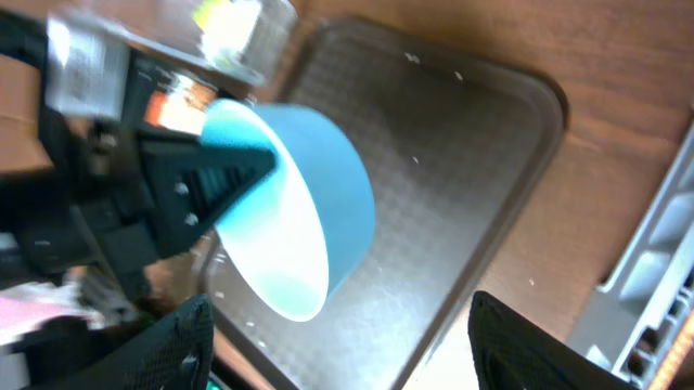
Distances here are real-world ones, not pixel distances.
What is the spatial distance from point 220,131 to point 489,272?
10.15 inches

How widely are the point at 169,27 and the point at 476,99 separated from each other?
1.627 feet

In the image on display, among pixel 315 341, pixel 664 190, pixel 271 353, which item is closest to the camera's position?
pixel 664 190

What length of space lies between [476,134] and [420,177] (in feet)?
0.22

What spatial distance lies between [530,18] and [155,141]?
1.098ft

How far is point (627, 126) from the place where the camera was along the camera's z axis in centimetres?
28.4

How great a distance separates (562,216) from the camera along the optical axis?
0.30 meters

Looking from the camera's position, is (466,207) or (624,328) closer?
(624,328)

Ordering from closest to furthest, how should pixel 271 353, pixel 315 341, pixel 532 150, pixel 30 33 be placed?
pixel 30 33 < pixel 532 150 < pixel 315 341 < pixel 271 353

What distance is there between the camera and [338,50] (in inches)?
16.19

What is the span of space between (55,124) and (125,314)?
43.0 centimetres

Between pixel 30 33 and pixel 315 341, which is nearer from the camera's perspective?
pixel 30 33

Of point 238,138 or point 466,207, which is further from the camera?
point 466,207

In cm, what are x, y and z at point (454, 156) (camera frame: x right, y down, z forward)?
(10.8, -3.6, 34.1)

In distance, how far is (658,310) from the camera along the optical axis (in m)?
0.19

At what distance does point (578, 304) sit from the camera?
28.8 centimetres

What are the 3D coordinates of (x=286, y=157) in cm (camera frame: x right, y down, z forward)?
(-2.5, -1.6, 15.5)

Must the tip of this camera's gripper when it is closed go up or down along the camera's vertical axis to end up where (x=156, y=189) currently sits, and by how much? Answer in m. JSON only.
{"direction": "up", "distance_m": 0.037}

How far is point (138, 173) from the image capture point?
17.5 centimetres

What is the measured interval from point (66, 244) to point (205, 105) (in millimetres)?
342

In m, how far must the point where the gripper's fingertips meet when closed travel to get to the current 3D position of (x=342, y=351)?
0.31

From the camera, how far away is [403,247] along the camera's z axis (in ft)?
1.17

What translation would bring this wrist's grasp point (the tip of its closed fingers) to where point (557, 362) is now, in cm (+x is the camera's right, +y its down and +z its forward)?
(3.7, -0.6, -3.5)

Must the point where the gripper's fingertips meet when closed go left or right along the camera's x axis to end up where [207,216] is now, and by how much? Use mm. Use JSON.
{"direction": "left", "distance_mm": 81}

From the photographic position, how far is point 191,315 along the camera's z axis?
0.08 metres

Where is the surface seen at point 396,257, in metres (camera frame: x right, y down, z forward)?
(0.053, 0.065, 0.358)

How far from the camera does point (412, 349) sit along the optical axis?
1.124 feet
